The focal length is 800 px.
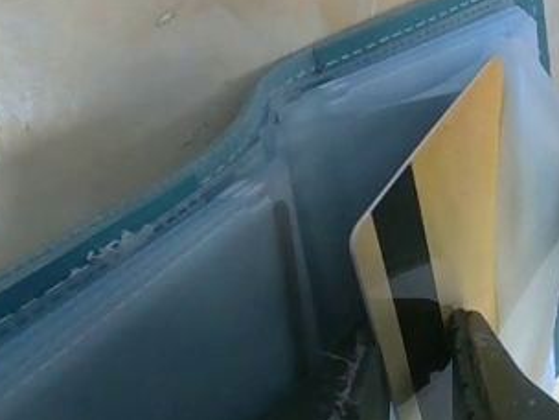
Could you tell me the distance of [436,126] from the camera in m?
0.133

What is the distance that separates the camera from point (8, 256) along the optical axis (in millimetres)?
111

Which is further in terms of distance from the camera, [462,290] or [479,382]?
[462,290]

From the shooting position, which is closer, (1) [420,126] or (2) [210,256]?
(2) [210,256]

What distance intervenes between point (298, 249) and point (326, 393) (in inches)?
1.34

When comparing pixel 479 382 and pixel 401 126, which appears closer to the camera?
pixel 479 382

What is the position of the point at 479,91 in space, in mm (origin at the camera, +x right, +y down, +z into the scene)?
(36, -21, 139)

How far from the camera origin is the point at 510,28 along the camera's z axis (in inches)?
6.10

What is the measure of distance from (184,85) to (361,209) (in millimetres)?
36

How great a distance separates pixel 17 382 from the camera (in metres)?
0.108

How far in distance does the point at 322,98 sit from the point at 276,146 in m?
0.012

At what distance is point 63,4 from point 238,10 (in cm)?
2.7

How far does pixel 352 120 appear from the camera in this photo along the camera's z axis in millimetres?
135

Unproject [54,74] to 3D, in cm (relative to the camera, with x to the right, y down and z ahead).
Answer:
(-2.9, -1.8, 11.0)

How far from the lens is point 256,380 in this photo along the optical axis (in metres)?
0.129

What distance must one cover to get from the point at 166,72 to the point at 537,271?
8.8 centimetres

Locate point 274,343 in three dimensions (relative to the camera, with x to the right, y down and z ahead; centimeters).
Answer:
(0.0, 2.2, 13.0)

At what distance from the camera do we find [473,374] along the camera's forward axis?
0.349 feet

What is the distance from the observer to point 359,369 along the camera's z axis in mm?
110

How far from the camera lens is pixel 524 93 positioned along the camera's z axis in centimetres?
15.1

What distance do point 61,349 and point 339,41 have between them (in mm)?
66
